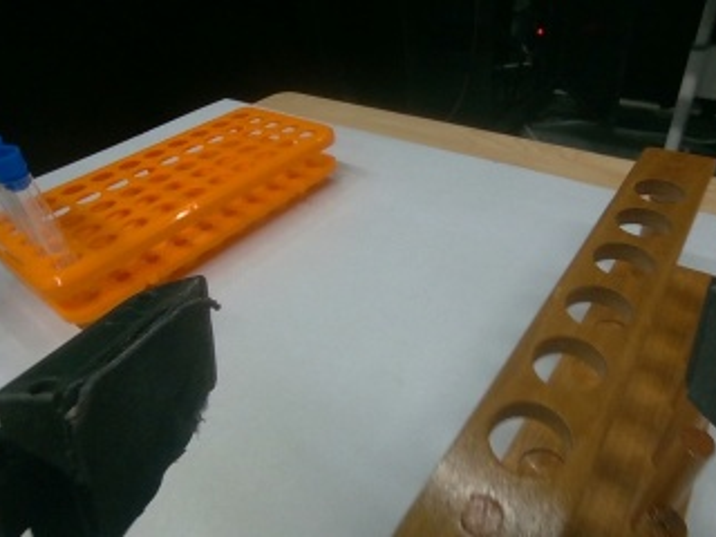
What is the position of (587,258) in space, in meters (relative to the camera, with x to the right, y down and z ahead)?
(0.090, -0.004, 0.183)

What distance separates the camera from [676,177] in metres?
0.218

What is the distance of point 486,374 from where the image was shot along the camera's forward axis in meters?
0.251

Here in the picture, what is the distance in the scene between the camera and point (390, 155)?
18.32 inches

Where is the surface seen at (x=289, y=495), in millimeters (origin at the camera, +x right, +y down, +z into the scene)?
(-30, 100, 217)

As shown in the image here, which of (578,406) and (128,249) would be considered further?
(128,249)

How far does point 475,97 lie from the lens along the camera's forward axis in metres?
1.563

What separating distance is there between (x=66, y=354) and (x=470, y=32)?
157.0 cm

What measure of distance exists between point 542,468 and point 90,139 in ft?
4.161

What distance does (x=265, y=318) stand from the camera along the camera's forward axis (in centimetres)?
31.1

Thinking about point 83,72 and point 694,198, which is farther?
point 83,72

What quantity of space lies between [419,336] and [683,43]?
6.619ft

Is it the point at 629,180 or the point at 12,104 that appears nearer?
the point at 629,180

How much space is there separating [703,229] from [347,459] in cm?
28.5

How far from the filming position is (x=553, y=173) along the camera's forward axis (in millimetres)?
440

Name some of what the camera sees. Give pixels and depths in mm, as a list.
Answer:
- wooden rack (600, 325): 157 mm

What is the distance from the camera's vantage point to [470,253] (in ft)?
1.090

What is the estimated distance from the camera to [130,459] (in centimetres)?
6.7
